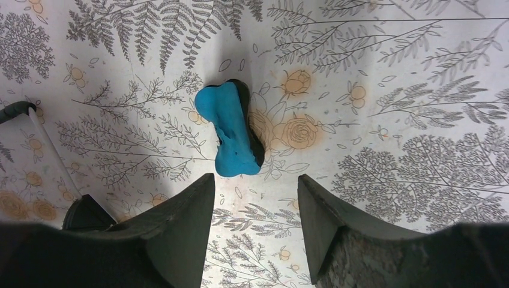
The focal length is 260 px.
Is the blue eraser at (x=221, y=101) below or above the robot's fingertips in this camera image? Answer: above
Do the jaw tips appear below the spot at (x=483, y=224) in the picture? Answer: no
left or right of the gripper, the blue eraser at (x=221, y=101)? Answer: left
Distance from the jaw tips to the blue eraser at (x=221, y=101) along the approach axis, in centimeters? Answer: 5.9 cm
